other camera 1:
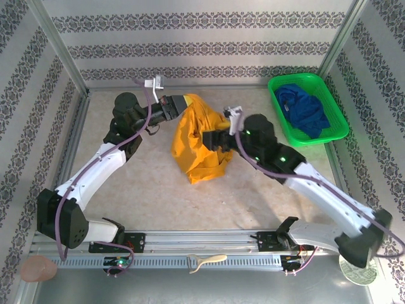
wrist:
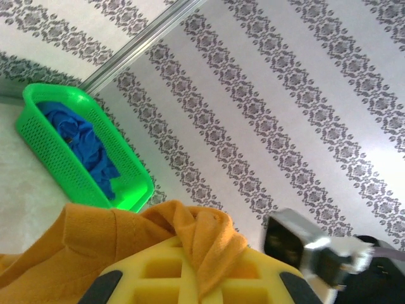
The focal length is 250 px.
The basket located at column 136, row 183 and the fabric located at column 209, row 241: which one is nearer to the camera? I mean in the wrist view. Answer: the fabric
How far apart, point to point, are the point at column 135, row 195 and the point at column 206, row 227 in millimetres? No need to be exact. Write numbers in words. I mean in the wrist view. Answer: six hundred ninety-four millimetres
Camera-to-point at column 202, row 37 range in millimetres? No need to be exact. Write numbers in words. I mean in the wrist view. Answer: seven hundred eighteen millimetres
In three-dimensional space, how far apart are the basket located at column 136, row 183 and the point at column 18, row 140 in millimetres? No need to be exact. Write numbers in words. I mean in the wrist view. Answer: three hundred twenty-six millimetres
